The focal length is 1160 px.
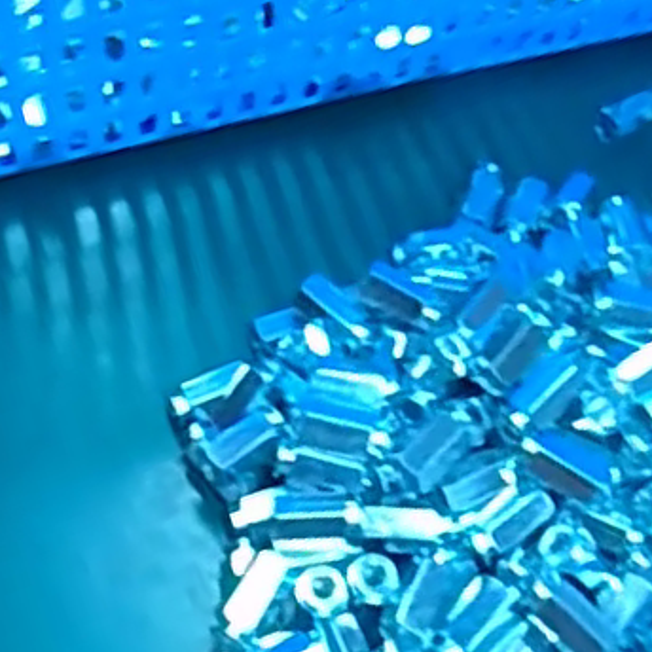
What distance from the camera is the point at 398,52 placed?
332 mm

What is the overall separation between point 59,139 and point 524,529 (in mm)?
158

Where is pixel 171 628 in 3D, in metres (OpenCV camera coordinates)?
(-0.036, 0.071, 0.273)

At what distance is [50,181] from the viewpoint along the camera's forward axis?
333 millimetres

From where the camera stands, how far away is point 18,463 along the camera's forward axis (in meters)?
0.355

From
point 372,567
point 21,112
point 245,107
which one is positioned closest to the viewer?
point 372,567

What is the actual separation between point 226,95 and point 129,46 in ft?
0.143

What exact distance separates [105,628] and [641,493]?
0.132m

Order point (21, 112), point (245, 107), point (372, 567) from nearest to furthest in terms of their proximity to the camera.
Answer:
point (372, 567) → point (21, 112) → point (245, 107)

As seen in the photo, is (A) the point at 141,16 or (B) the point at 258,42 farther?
(B) the point at 258,42

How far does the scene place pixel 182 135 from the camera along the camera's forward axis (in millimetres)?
337

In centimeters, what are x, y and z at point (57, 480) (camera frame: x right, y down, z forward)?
(-8.4, 4.8, 36.4)

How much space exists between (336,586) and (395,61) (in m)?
0.154

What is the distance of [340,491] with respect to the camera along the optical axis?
0.277m

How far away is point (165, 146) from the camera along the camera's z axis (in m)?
0.339

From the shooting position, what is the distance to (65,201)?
33.8 centimetres

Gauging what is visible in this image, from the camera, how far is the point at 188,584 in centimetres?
27.8

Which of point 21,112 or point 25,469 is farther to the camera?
point 25,469

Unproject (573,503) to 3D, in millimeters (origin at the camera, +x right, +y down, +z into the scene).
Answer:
(59, 42, 275)

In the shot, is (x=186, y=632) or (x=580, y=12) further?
(x=580, y=12)

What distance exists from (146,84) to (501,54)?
0.380ft

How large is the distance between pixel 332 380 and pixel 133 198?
9.7cm

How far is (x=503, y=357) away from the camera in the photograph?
283 millimetres
